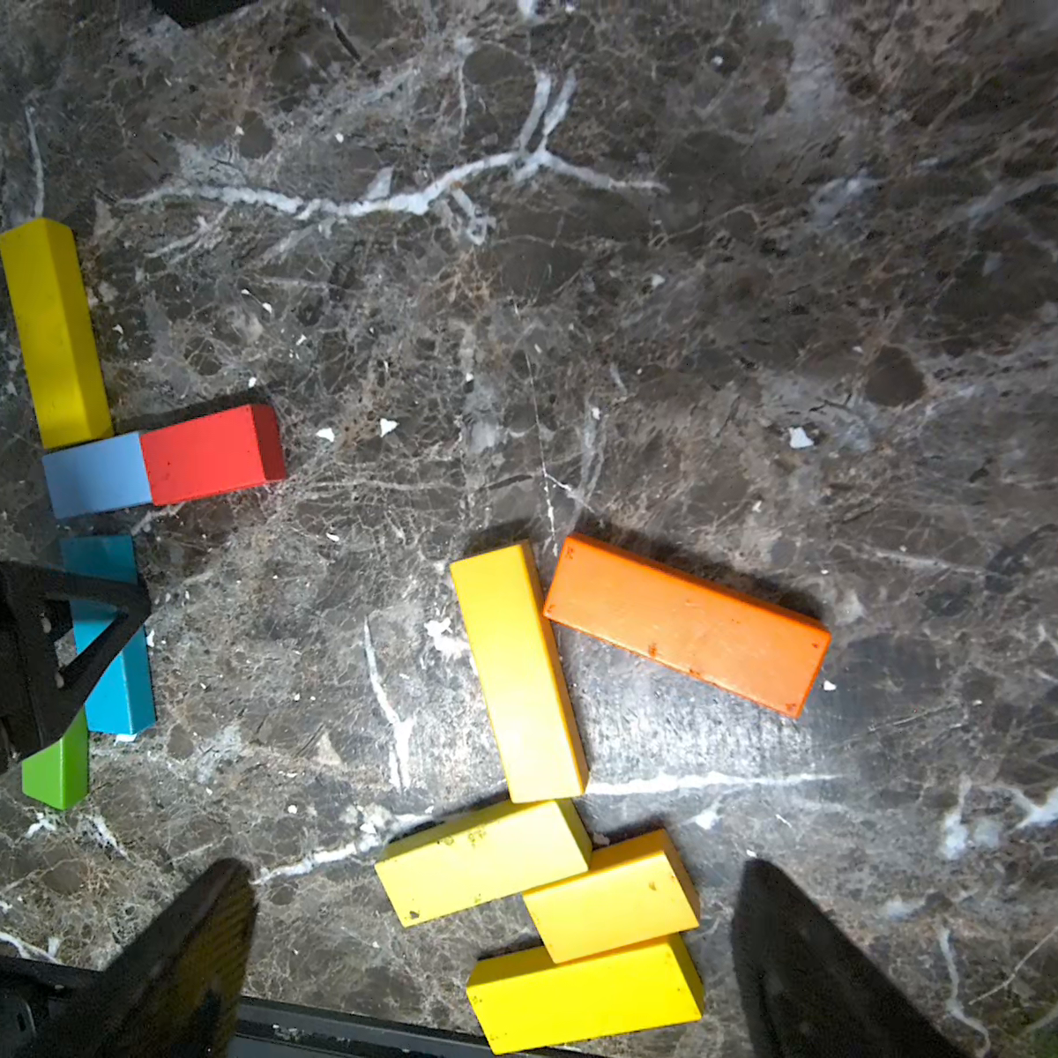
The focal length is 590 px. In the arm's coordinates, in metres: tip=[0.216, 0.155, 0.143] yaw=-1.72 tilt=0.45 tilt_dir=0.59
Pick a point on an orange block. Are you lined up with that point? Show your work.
Orange block: pixel (733, 641)
Going straight down, the gripper lands at: (604, 637)
Error right in the image: about 0.044 m
Error up in the image: about 0.007 m
Image right, in the arm's axes = (cos(yaw), sin(yaw)) = (cos(-1.72), sin(-1.72)) = (-0.149, -0.989)
Image up, in the arm's axes = (-sin(yaw), cos(yaw)) = (0.989, -0.149)
Move = error right * image right + error up * image up = 0.044 * (-0.149, -0.989) + 0.007 * (0.989, -0.149) = (0.000, -0.045) m
Target = tip + move = (0.216, 0.155) + (0.000, -0.045) = (0.216, 0.110) m
Distance to move = sqrt(0.000^2 + (-0.045)^2) = 0.045 m
Lined up (within 0.02 m)? 0.045 >= 0.02, so no
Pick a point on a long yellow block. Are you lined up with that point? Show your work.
Long yellow block: pixel (498, 589)
Going straight down, the gripper lands at: (604, 637)
Error right in the image: about -0.036 m
Error up in the image: about 0.017 m
Image right, in the arm's axes = (cos(yaw), sin(yaw)) = (cos(-1.72), sin(-1.72)) = (-0.149, -0.989)
Image up, in the arm's axes = (-sin(yaw), cos(yaw)) = (0.989, -0.149)
Move = error right * image right + error up * image up = -0.036 * (-0.149, -0.989) + 0.017 * (0.989, -0.149) = (0.022, 0.033) m
Target = tip + move = (0.216, 0.155) + (0.022, 0.033) = (0.238, 0.188) m
Distance to move = sqrt(0.022^2 + 0.033^2) = 0.040 m
Lined up (within 0.02 m)? 0.040 >= 0.02, so no
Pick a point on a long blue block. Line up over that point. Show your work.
Long blue block: pixel (99, 556)
Going straight down, the gripper lands at: (604, 637)
Error right in the image: about -0.232 m
Error up in the image: about 0.018 m
Image right, in the arm's axes = (cos(yaw), sin(yaw)) = (cos(-1.72), sin(-1.72)) = (-0.149, -0.989)
Image up, in the arm's axes = (-sin(yaw), cos(yaw)) = (0.989, -0.149)
Move = error right * image right + error up * image up = -0.232 * (-0.149, -0.989) + 0.018 * (0.989, -0.149) = (0.052, 0.227) m
Target = tip + move = (0.216, 0.155) + (0.052, 0.227) = (0.268, 0.382) m
Distance to move = sqrt(0.052^2 + 0.227^2) = 0.233 m
Already lined up (within 0.02 m)? 0.233 >= 0.02, so no
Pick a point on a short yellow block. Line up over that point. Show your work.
Short yellow block: pixel (539, 1001)
Going straight down, the gripper lands at: (604, 637)
Error right in the image: about -0.020 m
Error up in the image: about -0.136 m
Image right, in the arm's axes = (cos(yaw), sin(yaw)) = (cos(-1.72), sin(-1.72)) = (-0.149, -0.989)
Image up, in the arm's axes = (-sin(yaw), cos(yaw)) = (0.989, -0.149)
Move = error right * image right + error up * image up = -0.020 * (-0.149, -0.989) + (-0.136) * (0.989, -0.149) = (-0.132, 0.040) m
Target = tip + move = (0.216, 0.155) + (-0.132, 0.040) = (0.084, 0.195) m
Distance to move = sqrt((-0.132)^2 + 0.040^2) = 0.138 m
Already lined up (within 0.02 m)? 0.138 >= 0.02, so no
